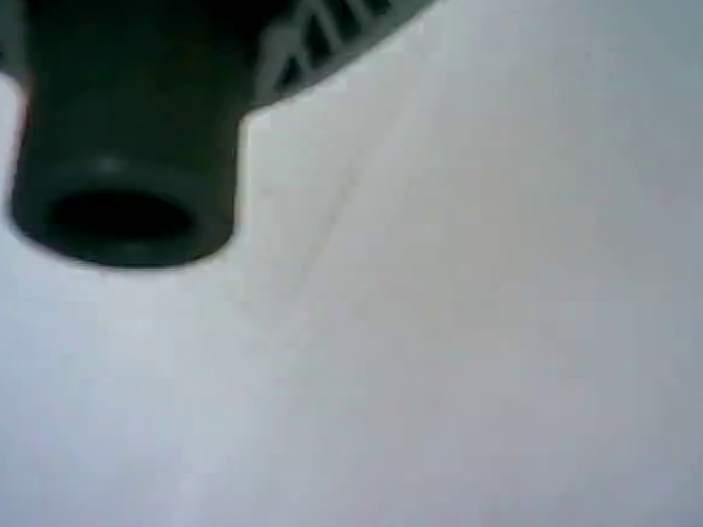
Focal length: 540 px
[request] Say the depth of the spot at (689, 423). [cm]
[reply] 23.9 centimetres
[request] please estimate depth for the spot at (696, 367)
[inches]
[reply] 9.7 inches
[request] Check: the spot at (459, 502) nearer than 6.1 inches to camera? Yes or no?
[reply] no
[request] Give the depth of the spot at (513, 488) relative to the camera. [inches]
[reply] 9.0 inches
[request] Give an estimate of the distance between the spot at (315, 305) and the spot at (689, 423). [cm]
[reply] 17.0 centimetres
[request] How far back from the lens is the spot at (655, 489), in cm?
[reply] 23.2 centimetres
